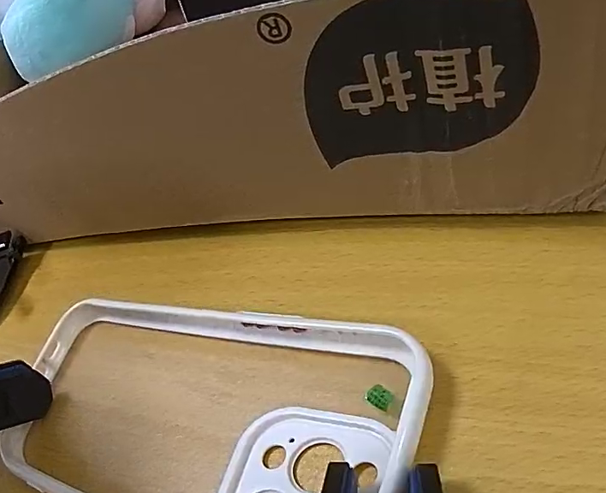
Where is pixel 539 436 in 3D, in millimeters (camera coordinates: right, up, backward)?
(60, -48, -118)

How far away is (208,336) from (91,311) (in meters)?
0.063

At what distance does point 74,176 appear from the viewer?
0.682 feet

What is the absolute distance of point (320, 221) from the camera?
20.1 cm

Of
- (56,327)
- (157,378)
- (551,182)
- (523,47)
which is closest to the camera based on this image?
(523,47)

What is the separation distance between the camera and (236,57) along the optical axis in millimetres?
149

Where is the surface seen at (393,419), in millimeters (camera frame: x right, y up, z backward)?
(24, -47, -135)

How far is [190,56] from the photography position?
0.498 feet

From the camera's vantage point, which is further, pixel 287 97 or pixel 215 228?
pixel 215 228

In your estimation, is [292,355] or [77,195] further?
[77,195]

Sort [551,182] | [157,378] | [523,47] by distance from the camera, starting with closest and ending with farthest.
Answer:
1. [523,47]
2. [551,182]
3. [157,378]

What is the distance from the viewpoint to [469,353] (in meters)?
0.142

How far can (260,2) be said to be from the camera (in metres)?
0.378

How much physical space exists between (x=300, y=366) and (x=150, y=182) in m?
0.097

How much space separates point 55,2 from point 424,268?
0.350 metres

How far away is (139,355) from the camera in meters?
0.183

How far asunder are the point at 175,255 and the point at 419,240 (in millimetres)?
101

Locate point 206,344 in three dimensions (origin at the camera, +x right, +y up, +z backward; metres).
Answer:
(-0.033, -0.033, -0.176)

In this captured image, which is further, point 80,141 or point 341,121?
point 80,141

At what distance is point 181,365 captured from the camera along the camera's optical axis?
17.3cm

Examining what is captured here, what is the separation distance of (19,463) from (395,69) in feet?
0.600

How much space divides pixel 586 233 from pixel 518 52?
71 millimetres

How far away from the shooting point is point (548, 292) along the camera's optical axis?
148 millimetres
